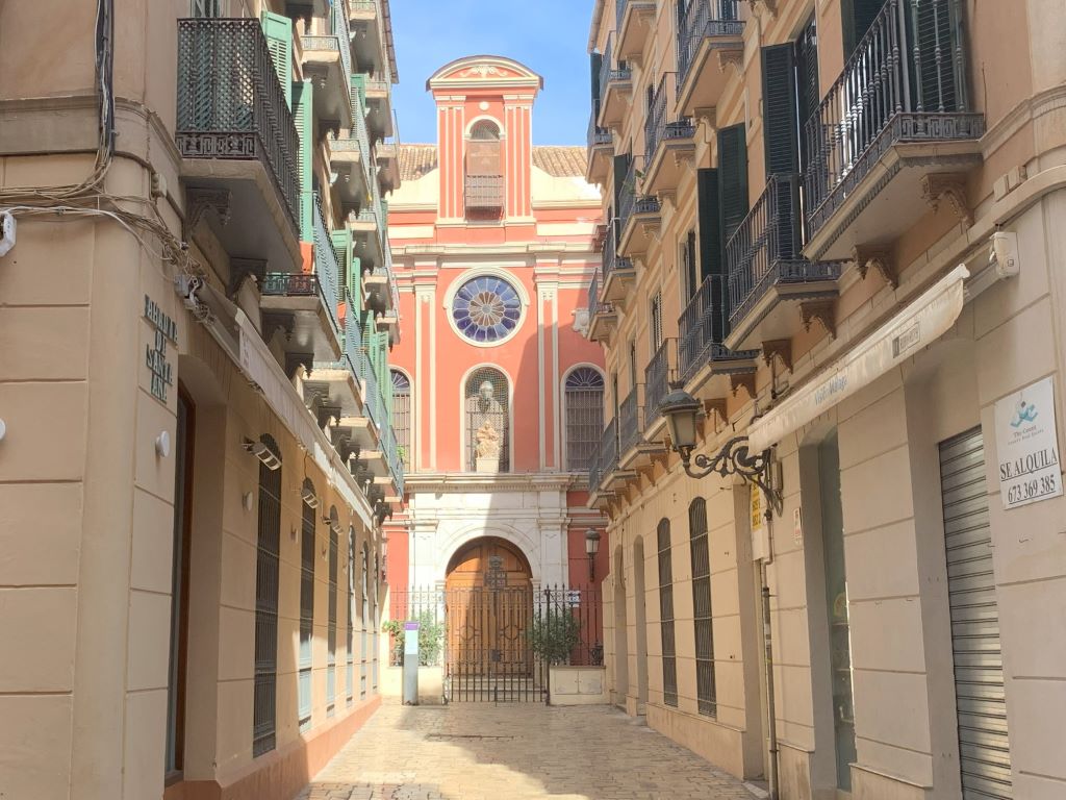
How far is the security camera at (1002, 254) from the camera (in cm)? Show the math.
Edges: (1001, 231), (1004, 278)
True span ≈ 24.9 cm
Apparent span = √((1004 - 1001)² + (278 - 231)²) = 47 px
Focal length ≈ 1280 px
Depth = focal length × true span / apparent span = 1280 × 24.9 / 47 = 678.1 cm
